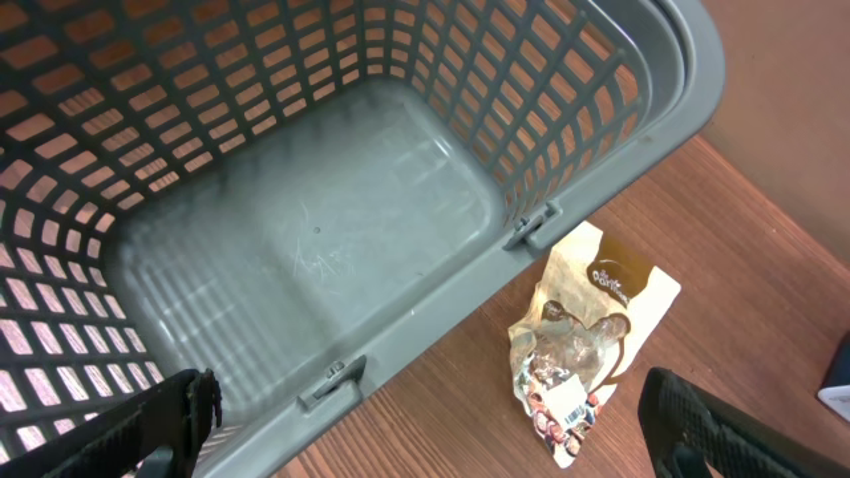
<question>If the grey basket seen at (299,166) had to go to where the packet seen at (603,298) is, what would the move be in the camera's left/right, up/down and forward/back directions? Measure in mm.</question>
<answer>309 to the right / 134 down / 16 back</answer>
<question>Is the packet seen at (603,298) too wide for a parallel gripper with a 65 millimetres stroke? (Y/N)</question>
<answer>Y</answer>
